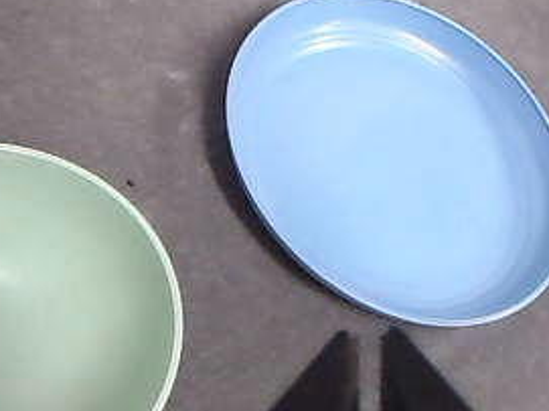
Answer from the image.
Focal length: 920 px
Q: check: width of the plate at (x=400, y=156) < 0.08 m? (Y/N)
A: N
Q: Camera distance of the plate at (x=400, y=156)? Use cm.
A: approximately 49.2 cm
